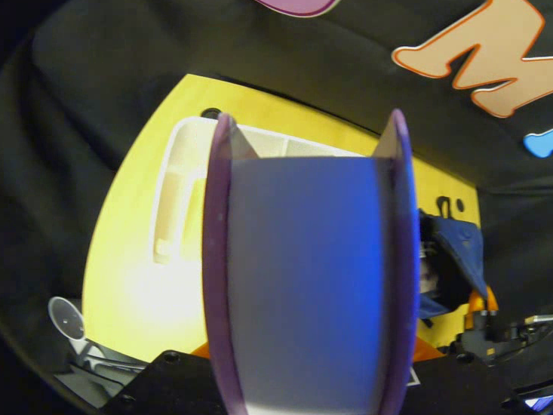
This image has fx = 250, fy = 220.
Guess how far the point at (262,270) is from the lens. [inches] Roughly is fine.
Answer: 3
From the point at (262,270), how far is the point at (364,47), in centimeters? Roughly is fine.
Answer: 44
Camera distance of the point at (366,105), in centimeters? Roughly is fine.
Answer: 49
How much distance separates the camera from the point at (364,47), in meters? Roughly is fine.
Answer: 0.31
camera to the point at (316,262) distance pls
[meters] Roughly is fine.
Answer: 0.07
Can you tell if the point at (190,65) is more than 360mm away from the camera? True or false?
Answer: true
